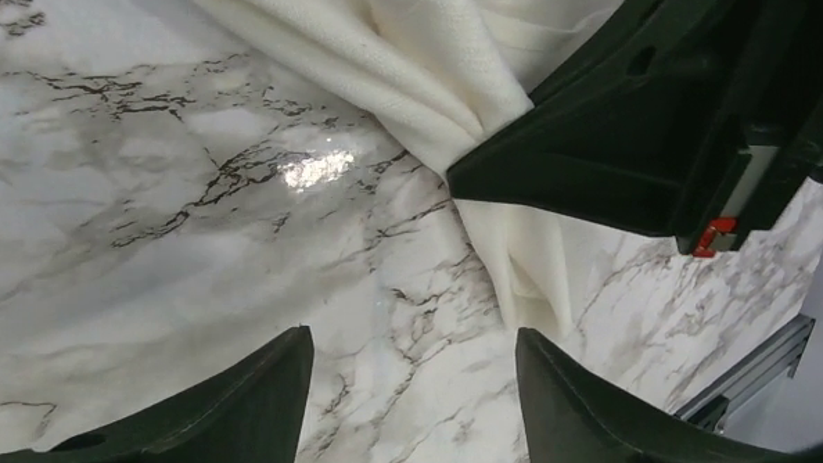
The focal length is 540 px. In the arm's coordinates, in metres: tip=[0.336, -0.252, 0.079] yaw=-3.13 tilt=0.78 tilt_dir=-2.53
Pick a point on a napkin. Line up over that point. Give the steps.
Napkin: pixel (391, 28)
Going straight down, the gripper lands at: (308, 265)
Offset right in the image ~ 0.025 m
Offset up in the image ~ 0.077 m
Image right, in the arm's axes = (cos(yaw), sin(yaw)) = (cos(-3.13), sin(-3.13)) = (-1.000, -0.012)
Image up, in the arm's axes = (-sin(yaw), cos(yaw)) = (0.012, -1.000)
Move = offset right * image right + offset up * image up = 0.025 * (-1.000, -0.012) + 0.077 * (0.012, -1.000) = (-0.024, -0.077) m
Goal = tip + move = (0.336, -0.252) + (-0.024, -0.077) = (0.312, -0.329) m
Length of the move = sqrt((-0.024)**2 + (-0.077)**2) = 0.081 m
Already lined up (within 0.02 m)? 0.081 >= 0.02, so no
